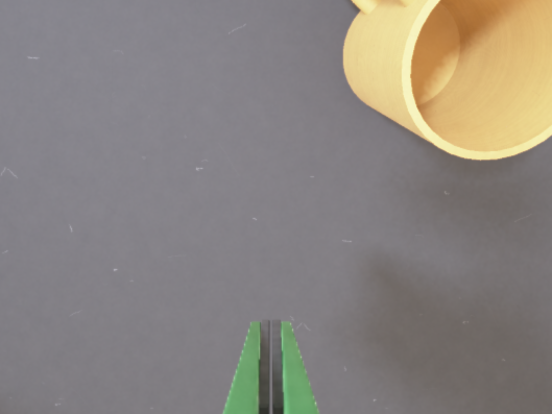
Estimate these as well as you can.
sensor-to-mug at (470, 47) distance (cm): 23
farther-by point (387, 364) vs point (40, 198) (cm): 6
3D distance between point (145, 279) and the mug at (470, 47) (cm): 24
